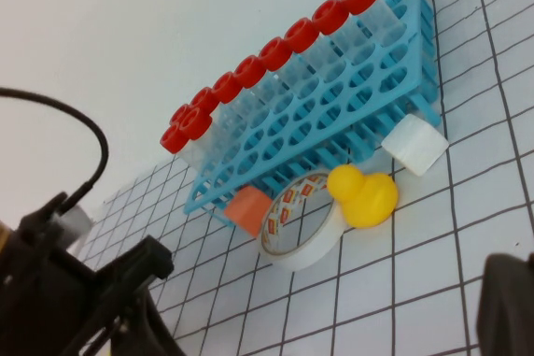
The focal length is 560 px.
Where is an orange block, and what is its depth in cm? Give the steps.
Position in the image: (247, 210)
Edge pixels: (239, 225), (263, 192)
Span in the image = sqrt((263 - 239)^2 + (225 - 192)^2) = 41 px
Physical span: about 3.4 cm
Depth = focal length * physical span / span in the image = 560 * 3.4 / 41 = 46.4 cm
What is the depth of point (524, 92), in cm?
38.5
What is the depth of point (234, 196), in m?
0.488
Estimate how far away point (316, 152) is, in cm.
45.7
